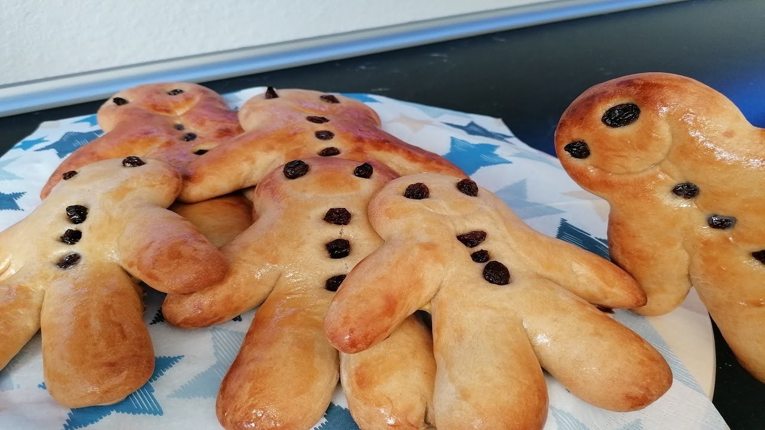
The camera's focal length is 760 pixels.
the gingerbread man shaped bread located at (493, 308) depth: 337 mm.
